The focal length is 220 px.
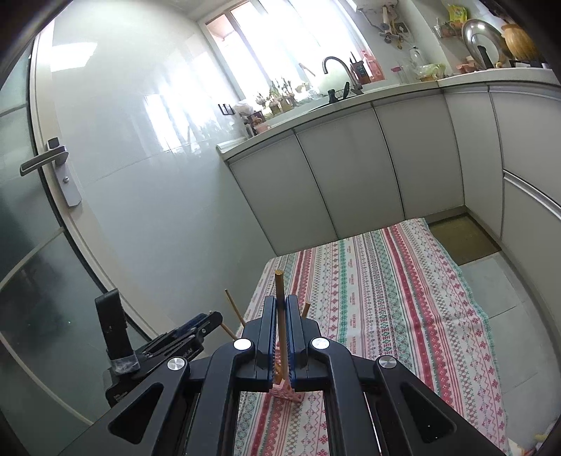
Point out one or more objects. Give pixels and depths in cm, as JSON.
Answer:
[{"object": "pink basket", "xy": [285, 391], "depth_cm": 30.4}]

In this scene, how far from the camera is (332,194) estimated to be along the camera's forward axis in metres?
1.082

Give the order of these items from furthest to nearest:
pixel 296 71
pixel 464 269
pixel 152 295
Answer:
pixel 296 71 > pixel 464 269 > pixel 152 295

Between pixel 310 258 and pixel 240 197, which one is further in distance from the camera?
pixel 240 197

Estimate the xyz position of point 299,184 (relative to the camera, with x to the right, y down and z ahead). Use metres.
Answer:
(0.090, -0.322, 1.092)

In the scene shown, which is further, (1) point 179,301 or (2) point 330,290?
(1) point 179,301

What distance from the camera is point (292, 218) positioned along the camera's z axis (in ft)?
3.977

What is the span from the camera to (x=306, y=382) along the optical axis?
6.5cm

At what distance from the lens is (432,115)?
71.3 cm

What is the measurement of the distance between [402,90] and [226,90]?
1.238 m

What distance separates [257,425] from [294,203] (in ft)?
3.392

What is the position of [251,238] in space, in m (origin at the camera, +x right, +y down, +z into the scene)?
(-0.162, -0.043, 1.167)

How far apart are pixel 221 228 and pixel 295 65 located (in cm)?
141.0

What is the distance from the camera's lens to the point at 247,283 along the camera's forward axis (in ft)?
3.371

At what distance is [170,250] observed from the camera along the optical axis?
2.170ft

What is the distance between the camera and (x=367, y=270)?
0.571 meters

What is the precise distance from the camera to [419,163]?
0.872 meters

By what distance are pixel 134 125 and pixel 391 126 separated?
1.103 m
